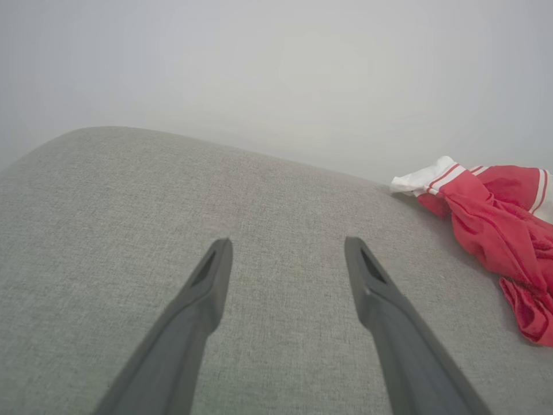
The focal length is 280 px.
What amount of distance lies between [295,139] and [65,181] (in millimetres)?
396

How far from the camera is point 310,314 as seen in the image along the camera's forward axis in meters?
0.211

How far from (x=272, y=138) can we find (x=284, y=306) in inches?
16.72

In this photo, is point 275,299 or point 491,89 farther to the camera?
point 491,89

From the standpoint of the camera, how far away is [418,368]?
0.196ft

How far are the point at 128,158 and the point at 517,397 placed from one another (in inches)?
16.63

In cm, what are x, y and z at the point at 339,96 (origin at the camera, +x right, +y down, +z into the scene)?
(11.5, -20.4, 51.5)

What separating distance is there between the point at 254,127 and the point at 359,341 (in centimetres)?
45.8

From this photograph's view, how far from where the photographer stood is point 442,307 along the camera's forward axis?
236mm

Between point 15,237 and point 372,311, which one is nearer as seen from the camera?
point 372,311

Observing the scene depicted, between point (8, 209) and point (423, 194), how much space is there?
1.420 ft

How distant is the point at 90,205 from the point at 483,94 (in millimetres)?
626

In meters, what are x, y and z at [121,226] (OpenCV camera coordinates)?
(-0.132, 0.016, 0.248)

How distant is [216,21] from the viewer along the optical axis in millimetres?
457

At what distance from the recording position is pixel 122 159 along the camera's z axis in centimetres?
32.8

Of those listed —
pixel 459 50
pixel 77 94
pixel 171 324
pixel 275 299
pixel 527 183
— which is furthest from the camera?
pixel 77 94

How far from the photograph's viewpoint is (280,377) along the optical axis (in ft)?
0.583

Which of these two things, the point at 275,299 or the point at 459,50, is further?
the point at 459,50

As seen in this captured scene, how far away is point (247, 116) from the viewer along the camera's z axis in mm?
554

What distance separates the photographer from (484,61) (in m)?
0.455

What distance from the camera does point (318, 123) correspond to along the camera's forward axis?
1.807 ft

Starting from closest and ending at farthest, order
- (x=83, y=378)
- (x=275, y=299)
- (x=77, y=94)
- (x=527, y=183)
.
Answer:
(x=83, y=378), (x=275, y=299), (x=527, y=183), (x=77, y=94)

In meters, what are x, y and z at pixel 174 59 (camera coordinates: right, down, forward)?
(-0.179, -0.261, 0.500)
